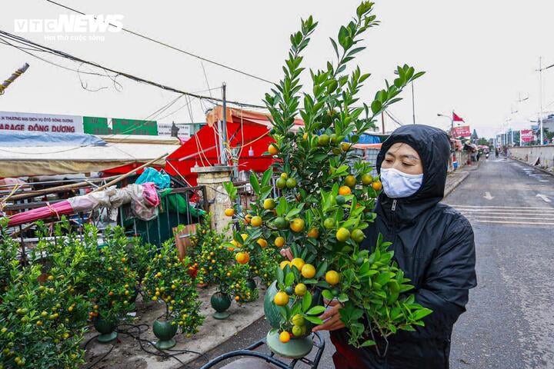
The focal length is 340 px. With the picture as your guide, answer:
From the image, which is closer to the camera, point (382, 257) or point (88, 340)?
point (382, 257)

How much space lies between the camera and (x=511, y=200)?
1337cm

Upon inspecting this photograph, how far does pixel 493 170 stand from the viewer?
1199 inches

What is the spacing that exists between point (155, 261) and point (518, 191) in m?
17.7

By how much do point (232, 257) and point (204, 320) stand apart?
790mm

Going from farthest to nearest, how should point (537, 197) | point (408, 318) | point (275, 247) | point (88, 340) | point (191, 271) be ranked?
1. point (537, 197)
2. point (191, 271)
3. point (88, 340)
4. point (275, 247)
5. point (408, 318)

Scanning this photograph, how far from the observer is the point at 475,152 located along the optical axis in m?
53.4

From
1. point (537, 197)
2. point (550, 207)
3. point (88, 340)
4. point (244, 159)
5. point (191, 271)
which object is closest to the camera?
point (88, 340)

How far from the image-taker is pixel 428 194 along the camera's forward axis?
1.60m

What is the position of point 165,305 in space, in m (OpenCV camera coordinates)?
(-1.48, 1.60, 4.50)

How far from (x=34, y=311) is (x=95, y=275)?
1.09 meters

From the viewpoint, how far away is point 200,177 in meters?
5.57

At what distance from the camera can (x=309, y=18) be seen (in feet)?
4.75

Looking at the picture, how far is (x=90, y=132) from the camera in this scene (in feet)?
58.0

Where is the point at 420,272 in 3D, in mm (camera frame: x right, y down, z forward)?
(659, 405, 1566)

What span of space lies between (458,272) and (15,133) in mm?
10938

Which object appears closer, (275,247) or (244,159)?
(275,247)

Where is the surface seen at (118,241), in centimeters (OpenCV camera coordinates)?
(-168, 61, 362)

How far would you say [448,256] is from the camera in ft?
4.97

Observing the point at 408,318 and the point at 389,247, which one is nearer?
the point at 408,318

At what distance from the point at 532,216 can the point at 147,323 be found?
11109 millimetres

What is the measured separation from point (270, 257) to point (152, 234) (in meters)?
1.88

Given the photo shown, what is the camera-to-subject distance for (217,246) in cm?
423
